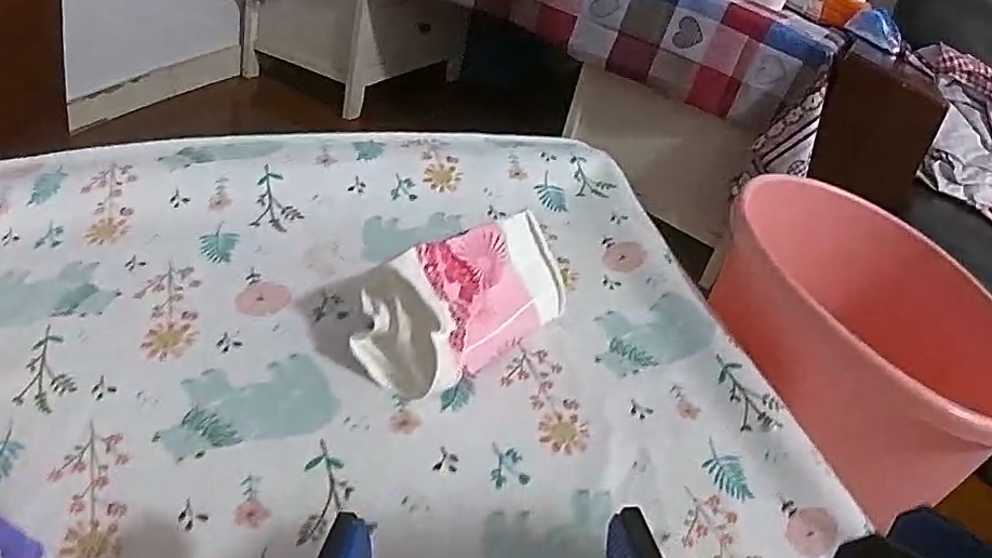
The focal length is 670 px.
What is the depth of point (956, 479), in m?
0.286
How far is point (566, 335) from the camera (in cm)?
28.9
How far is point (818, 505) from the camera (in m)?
0.236
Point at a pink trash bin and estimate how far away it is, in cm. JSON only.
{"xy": [909, 410], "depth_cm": 24.9}
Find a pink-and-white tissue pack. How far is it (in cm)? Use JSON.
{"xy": [446, 307], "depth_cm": 23.6}
